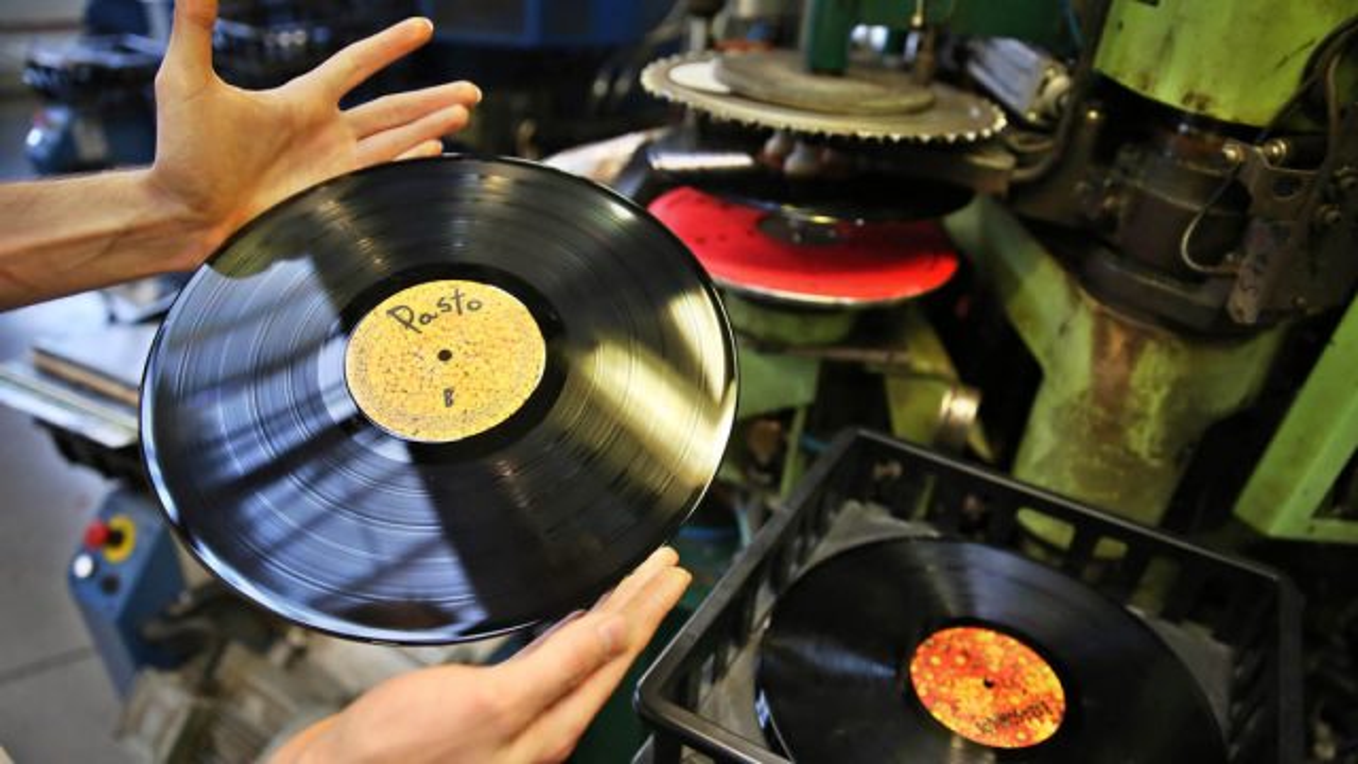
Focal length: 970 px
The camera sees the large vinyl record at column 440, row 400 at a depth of 547 millimeters.
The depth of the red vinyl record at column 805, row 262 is 849 millimeters.
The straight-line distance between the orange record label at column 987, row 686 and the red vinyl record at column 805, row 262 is 395 millimeters.
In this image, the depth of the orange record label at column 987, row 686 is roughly 597 millimeters.
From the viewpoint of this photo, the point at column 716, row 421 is 534 millimeters away.
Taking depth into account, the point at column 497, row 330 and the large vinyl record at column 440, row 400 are 55 millimeters apart.
